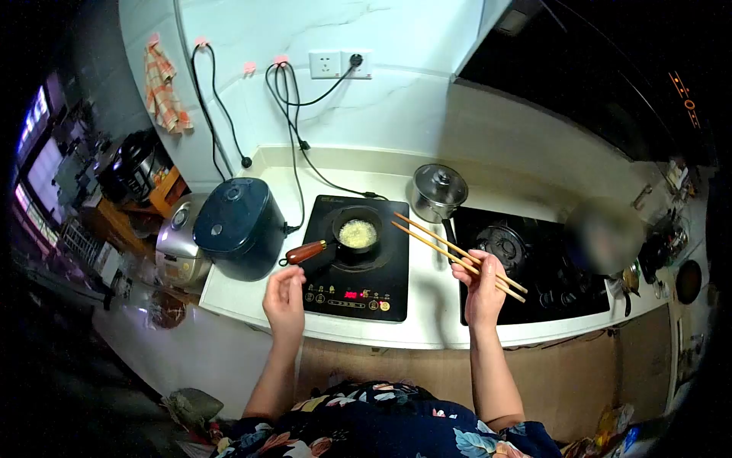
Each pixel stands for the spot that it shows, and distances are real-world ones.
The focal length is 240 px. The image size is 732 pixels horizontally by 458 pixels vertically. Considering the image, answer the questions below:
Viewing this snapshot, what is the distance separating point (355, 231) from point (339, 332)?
255mm

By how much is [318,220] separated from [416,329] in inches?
14.75

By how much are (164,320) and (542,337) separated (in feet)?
5.818

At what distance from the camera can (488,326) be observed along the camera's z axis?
0.312 m

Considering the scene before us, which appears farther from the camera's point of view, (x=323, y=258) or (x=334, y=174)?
(x=334, y=174)

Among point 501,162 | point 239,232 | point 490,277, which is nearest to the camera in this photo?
point 490,277

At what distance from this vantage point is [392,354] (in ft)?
3.713

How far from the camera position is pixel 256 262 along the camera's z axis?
0.510 m

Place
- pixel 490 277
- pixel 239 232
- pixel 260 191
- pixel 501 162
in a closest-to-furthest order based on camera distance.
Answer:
pixel 490 277, pixel 239 232, pixel 260 191, pixel 501 162

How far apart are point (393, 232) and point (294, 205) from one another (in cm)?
33.1

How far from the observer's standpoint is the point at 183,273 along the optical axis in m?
0.520

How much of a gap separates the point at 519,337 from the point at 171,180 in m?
1.187

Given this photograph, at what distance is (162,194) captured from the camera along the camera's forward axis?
0.580 meters

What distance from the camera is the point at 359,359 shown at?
1.116 m

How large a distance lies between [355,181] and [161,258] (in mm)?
693

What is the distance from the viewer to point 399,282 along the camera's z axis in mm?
539

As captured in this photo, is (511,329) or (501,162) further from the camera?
(501,162)

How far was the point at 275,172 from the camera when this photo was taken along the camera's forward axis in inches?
31.04

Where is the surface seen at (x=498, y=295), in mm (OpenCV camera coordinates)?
(207, 101, 315)

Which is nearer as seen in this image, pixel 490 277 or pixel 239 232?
pixel 490 277

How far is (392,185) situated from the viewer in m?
0.763

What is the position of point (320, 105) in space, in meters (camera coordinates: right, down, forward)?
(-0.136, -0.371, 0.617)

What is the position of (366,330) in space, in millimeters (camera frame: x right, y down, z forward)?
(0, 235, 519)
